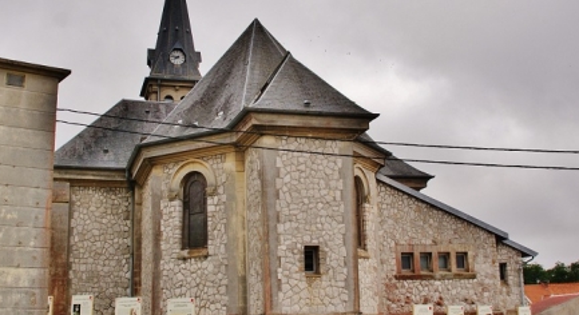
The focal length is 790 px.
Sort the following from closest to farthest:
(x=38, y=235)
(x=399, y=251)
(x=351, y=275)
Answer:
(x=38, y=235) < (x=351, y=275) < (x=399, y=251)

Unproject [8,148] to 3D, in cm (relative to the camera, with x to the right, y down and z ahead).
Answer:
(-625, -19, 1747)

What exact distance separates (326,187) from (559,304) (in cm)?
2918

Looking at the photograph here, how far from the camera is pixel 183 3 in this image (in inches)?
1974

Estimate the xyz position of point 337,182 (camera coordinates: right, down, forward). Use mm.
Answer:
(1311, 671, 21468)

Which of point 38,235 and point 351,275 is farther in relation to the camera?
point 351,275

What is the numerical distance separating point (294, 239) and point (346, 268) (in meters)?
1.62

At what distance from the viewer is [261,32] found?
26190 millimetres

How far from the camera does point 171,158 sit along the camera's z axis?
23792 mm

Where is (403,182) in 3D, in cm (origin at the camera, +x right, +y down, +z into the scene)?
(500, 108, 3465)

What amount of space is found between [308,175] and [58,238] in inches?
425

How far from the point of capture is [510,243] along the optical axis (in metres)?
27.1

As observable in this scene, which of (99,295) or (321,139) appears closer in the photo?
(321,139)

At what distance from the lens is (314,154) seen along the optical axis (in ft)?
70.3

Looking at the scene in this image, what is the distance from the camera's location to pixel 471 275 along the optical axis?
84.9 feet

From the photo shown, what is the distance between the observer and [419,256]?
82.9 ft

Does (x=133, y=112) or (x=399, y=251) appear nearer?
(x=399, y=251)

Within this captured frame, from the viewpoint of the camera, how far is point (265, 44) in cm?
2568

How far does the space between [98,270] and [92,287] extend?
62 cm

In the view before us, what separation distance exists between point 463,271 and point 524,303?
11.4ft

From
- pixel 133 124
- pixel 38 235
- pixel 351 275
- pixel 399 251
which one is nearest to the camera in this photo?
pixel 38 235

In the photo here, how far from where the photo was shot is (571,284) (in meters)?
74.6

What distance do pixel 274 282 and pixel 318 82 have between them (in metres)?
6.11
